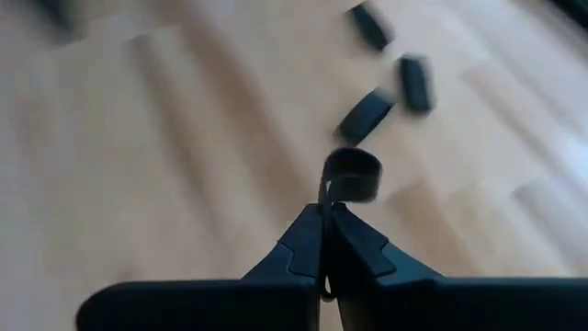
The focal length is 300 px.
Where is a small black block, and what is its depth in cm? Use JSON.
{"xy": [368, 113], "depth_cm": 24.2}
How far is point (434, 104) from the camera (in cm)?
26.3
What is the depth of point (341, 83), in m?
0.270
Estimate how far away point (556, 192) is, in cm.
23.4
